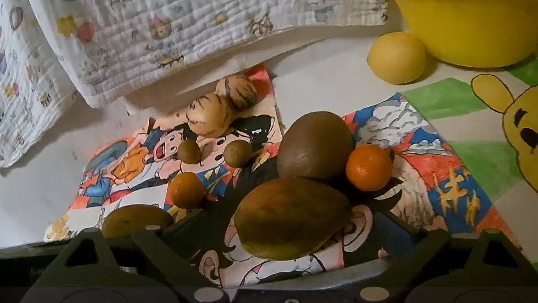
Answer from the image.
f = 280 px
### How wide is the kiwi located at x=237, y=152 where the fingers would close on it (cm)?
2.8 cm

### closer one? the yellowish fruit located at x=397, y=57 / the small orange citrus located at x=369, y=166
the small orange citrus

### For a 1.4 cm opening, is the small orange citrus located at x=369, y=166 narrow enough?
nope

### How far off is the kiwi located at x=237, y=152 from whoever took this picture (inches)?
10.3 in

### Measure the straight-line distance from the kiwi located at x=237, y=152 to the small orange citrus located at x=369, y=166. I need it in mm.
128 mm

